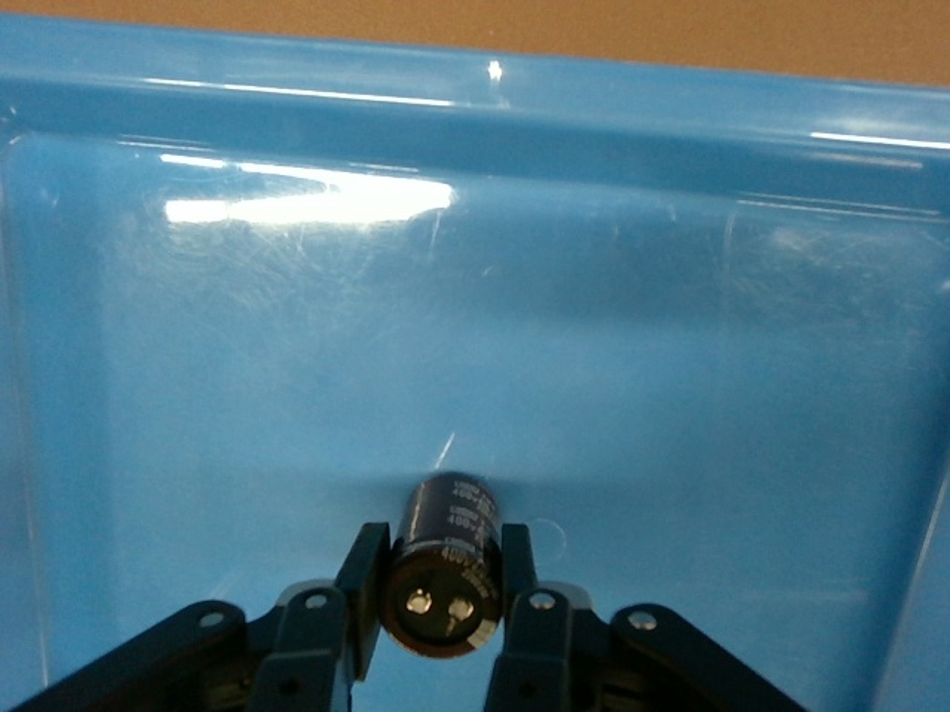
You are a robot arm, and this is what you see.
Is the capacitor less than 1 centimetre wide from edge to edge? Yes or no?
No

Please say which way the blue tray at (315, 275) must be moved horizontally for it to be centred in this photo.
Right

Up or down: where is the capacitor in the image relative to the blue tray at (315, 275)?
Down

